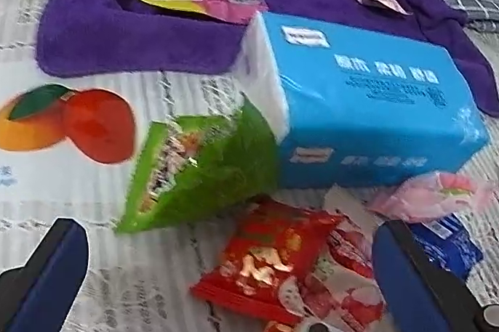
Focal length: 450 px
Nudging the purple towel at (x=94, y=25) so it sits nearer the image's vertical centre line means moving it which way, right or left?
right

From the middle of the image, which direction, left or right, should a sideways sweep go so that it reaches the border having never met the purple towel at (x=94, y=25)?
right

